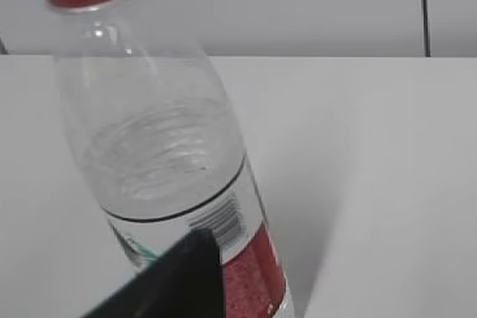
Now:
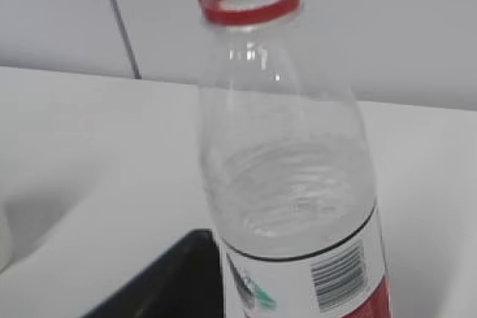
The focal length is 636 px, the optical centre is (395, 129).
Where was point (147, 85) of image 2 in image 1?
[11, 61]
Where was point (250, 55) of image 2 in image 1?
[99, 33]
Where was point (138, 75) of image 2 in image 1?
[4, 50]
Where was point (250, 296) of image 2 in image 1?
[136, 255]
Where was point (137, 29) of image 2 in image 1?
out of view
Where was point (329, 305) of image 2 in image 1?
hidden
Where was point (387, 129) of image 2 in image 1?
[268, 82]
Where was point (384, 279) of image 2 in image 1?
[262, 225]
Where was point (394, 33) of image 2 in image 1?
out of view
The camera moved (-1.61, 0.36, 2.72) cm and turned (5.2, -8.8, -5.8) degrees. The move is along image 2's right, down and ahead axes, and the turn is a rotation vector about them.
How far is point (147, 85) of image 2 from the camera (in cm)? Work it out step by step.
Match in image 1: (11, 61)
Lens distortion: small
With the camera's turn undone = (11, 61) rotated by (-5.2, 8.8, 5.8) degrees = (141, 91)
Disparity in x = 141 - 147 = -6 px, too small to triangulate
Depth ≈ 63.3 cm
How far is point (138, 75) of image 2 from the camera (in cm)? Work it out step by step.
Match in image 1: (4, 50)
Lens distortion: too large to triangulate
Depth ≈ 66.7 cm
